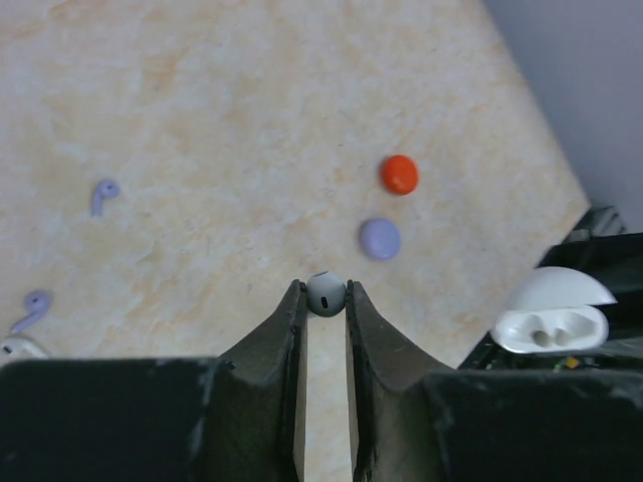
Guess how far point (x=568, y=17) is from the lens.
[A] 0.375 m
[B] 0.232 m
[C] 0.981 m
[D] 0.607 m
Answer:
[D] 0.607 m
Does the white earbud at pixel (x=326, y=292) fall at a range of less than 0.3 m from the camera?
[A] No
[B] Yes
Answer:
[B] Yes
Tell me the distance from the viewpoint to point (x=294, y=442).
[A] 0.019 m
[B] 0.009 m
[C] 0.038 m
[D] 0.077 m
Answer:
[D] 0.077 m
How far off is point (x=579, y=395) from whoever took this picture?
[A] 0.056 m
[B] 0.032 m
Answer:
[B] 0.032 m
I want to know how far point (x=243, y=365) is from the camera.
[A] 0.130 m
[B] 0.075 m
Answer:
[B] 0.075 m
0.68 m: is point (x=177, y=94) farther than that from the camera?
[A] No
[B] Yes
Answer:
[A] No
